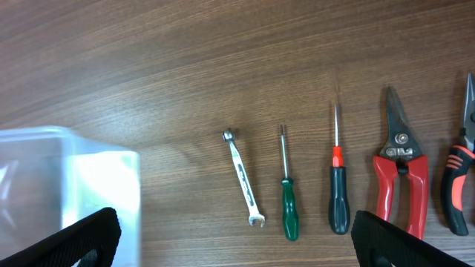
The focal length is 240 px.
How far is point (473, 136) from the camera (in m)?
0.241
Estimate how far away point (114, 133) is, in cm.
35.6
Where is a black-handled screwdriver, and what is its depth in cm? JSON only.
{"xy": [338, 210], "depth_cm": 26.5}
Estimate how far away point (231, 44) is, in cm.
31.7
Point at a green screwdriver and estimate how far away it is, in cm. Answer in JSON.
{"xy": [291, 216], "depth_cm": 27.9}
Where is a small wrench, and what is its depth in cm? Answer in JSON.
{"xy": [256, 216], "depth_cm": 29.8}
